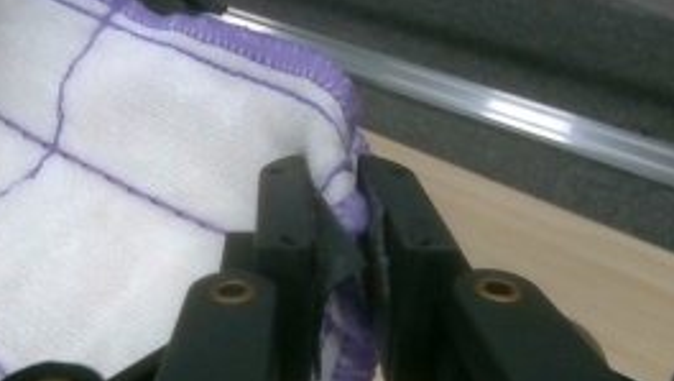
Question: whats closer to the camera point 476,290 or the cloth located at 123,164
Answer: Point 476,290, by the look of it.

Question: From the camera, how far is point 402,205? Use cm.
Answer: It's roughly 9.0 centimetres from the lens.

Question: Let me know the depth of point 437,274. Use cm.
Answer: It's 7.9 centimetres away.

